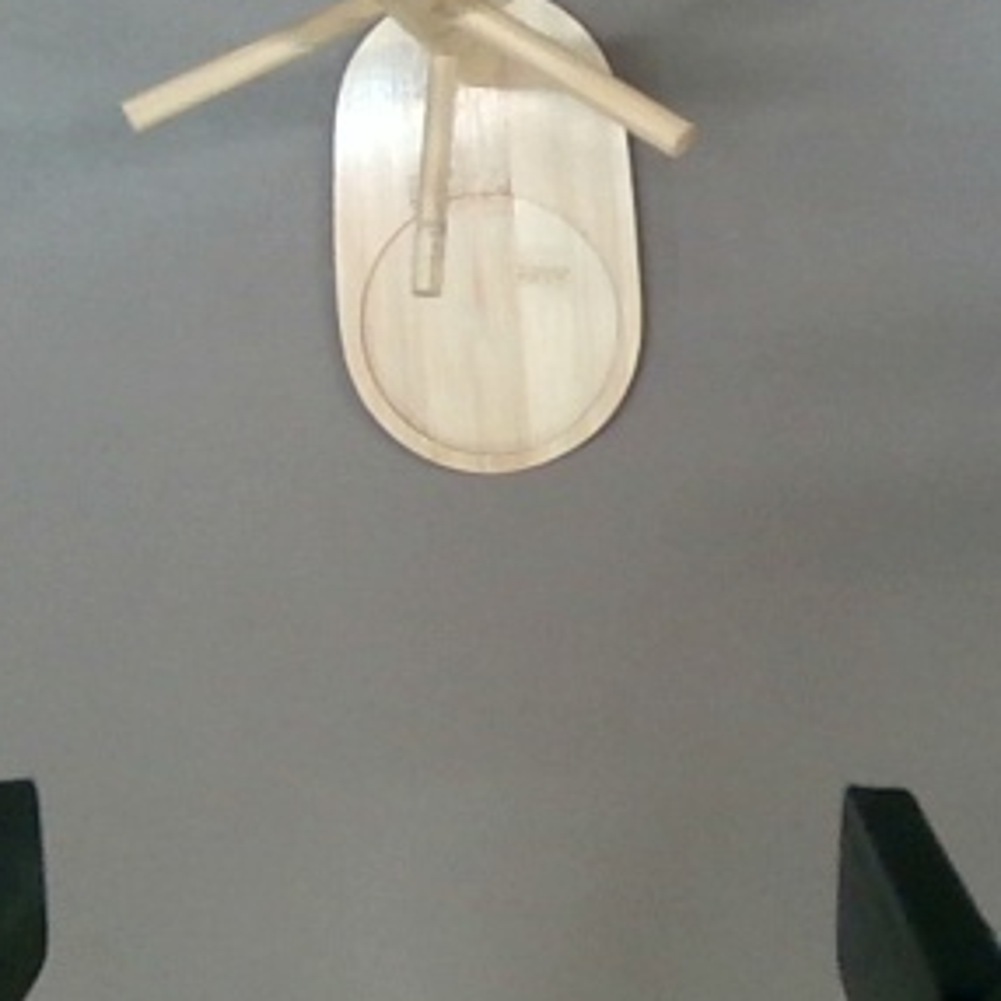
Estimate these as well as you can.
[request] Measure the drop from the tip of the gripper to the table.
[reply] 469 millimetres
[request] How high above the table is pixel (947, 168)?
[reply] 0 millimetres
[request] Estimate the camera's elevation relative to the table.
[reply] 624 millimetres
